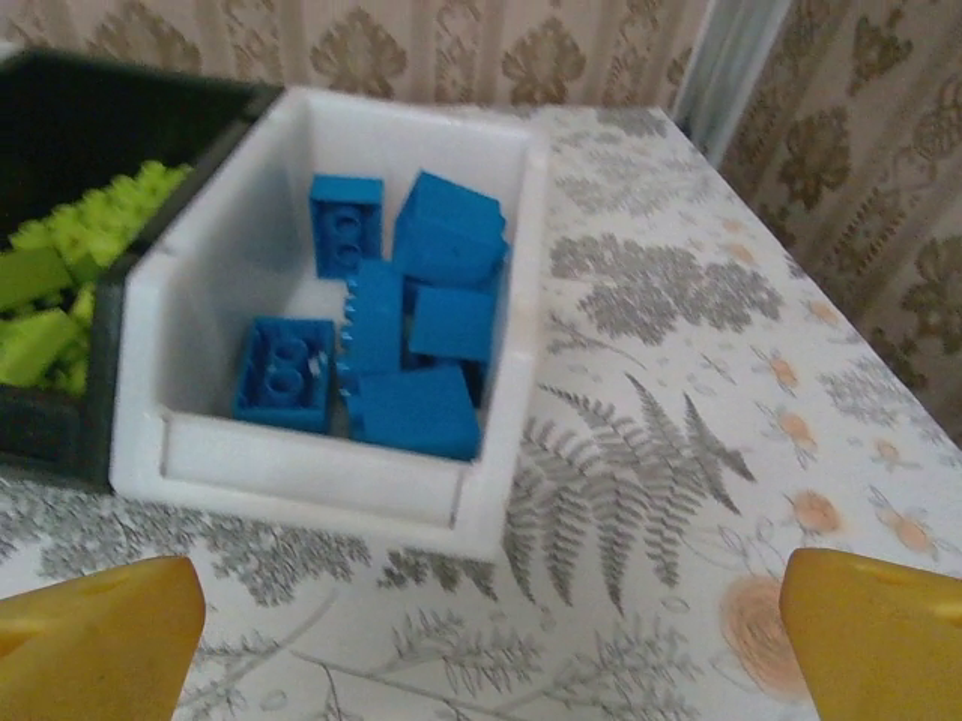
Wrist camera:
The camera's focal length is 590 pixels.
Starting from the middle of the photo, should the arm slide left or right to touch the white plastic tray near (x=232, y=263)?
[1] right
[2] left
[2] left
Imagine wiping the image blank with a sideways stroke beginning at the left border. Does the black shallow plastic tray near (x=84, y=119) vanish ahead of the centre point?
[1] no
[2] yes
[2] yes
